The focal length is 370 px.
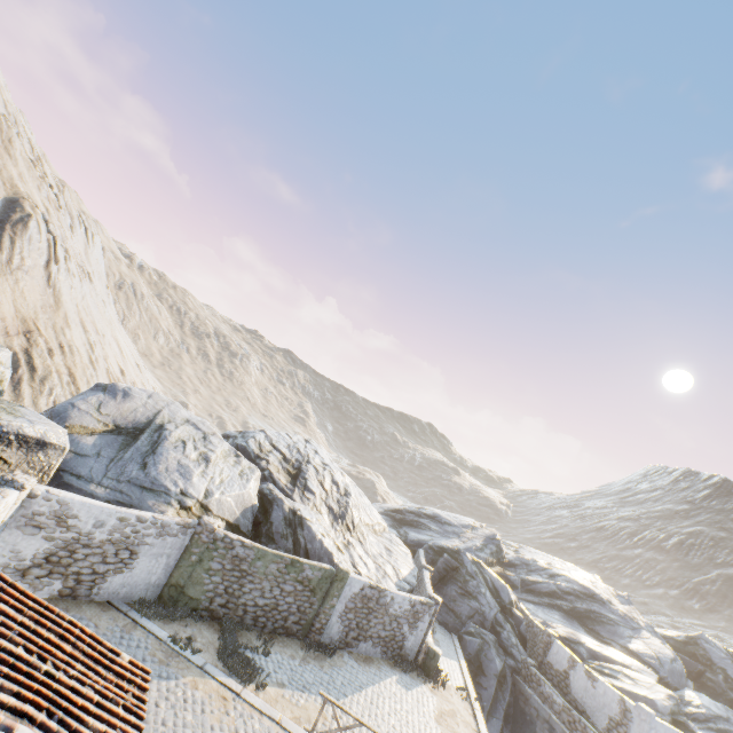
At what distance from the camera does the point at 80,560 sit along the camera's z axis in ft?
38.2

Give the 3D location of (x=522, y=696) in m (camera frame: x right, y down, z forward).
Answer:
(9.46, 20.00, 22.19)

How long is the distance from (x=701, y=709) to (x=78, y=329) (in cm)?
5748

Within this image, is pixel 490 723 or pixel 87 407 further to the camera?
pixel 490 723

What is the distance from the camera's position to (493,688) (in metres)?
22.1

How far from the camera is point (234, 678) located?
464 inches

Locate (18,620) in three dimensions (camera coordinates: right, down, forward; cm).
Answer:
(-508, 370, 535)

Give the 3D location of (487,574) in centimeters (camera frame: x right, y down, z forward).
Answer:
(920, 1583, 2791)

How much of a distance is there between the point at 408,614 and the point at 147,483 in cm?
1347

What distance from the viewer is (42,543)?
11.0 meters

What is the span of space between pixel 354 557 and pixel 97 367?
2860 cm

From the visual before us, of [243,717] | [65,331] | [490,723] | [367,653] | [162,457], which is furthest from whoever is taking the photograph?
[65,331]

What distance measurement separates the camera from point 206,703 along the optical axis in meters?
10.4

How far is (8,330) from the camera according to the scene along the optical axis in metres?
25.4

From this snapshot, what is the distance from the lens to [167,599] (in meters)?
13.3

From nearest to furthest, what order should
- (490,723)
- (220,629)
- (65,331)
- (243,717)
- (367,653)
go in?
(243,717) → (220,629) → (367,653) → (490,723) → (65,331)

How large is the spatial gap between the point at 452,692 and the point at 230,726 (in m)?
12.2

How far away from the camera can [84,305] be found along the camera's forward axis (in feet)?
122

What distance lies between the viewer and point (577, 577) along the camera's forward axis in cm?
3569

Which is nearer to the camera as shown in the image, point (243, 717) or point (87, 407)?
point (243, 717)

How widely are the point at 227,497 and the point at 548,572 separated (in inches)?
1300

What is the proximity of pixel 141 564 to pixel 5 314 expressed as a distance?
79.7 ft

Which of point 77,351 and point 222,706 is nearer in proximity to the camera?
point 222,706
